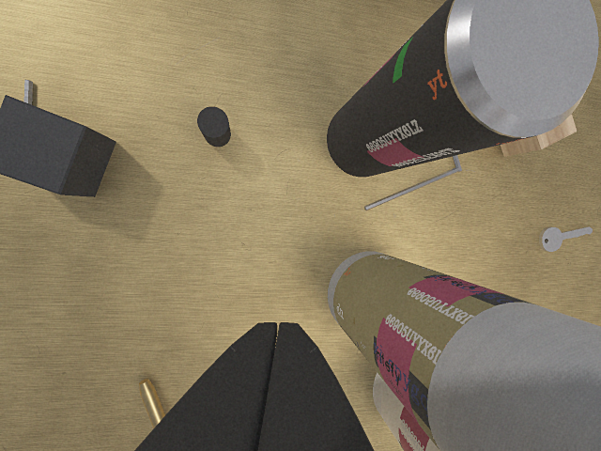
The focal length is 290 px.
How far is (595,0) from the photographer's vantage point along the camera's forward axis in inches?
9.76

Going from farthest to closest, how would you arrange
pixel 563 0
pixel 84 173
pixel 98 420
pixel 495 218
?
pixel 495 218 → pixel 98 420 → pixel 84 173 → pixel 563 0

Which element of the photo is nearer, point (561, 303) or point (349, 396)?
point (349, 396)

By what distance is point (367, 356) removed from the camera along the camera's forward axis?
0.154 metres

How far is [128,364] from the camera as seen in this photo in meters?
0.196

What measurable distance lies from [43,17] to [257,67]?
0.418 ft

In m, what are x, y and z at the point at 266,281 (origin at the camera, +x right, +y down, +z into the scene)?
(-0.024, 0.040, 0.210)

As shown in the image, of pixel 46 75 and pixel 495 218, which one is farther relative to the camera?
pixel 495 218

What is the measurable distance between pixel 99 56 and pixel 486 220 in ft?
0.987

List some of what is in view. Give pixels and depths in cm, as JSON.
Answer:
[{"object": "bottle", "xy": [472, 357], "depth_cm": 8.9}, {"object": "cube", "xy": [51, 150], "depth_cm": 14.8}, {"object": "cap", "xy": [214, 126], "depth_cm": 17.1}, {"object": "can", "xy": [469, 84], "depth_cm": 8.4}, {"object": "hex key", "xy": [417, 186], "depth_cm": 22.4}, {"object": "plug", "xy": [151, 401], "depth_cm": 19.2}]

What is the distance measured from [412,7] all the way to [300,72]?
10.1 centimetres

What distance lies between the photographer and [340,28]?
209 mm

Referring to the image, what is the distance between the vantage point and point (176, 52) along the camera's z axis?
0.623 feet

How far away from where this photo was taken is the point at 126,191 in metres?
0.190

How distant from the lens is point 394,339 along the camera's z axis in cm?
12.4

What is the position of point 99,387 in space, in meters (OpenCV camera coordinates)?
(-0.133, 0.107, 0.194)

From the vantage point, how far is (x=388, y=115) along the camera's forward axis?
0.403 ft

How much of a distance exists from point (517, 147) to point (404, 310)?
7.18 inches
